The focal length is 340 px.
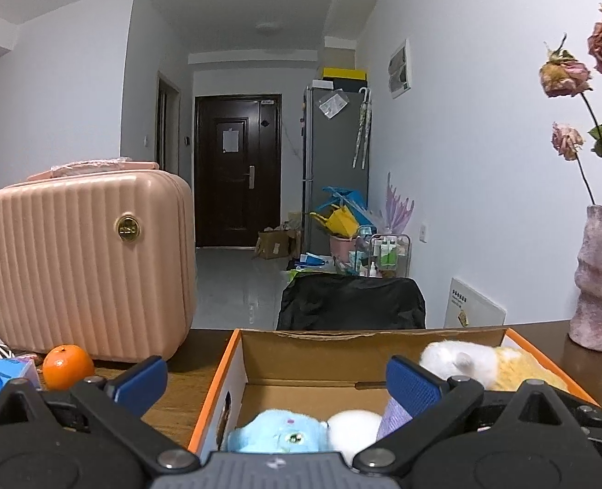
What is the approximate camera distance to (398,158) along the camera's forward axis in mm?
2173

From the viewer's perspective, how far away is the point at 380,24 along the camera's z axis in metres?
2.291

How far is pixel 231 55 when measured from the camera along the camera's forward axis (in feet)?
13.001

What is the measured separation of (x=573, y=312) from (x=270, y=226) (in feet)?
13.892

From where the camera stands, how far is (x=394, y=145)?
223.3 centimetres

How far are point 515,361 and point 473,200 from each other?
1.218 meters

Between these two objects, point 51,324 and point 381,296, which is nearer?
point 51,324

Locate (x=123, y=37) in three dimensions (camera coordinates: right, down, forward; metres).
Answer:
(-1.348, -1.680, 2.097)

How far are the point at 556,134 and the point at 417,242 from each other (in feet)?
4.733

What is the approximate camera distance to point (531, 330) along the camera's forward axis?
510mm

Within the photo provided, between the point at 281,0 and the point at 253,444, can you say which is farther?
the point at 281,0

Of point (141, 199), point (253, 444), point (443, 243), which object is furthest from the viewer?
point (443, 243)

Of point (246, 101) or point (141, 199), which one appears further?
point (246, 101)

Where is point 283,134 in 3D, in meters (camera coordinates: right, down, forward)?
(-0.215, -1.490, 4.504)

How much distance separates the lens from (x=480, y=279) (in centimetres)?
121.8

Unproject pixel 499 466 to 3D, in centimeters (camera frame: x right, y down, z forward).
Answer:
(3.9, 4.1, 4.7)

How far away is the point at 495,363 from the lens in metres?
0.234

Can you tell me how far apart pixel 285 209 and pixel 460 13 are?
12.188ft

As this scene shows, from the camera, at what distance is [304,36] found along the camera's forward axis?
3.525m

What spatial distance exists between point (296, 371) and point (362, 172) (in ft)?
8.936

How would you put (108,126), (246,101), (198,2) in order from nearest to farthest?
(108,126)
(198,2)
(246,101)

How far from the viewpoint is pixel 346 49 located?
324.2cm

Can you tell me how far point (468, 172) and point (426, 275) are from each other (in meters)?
0.621
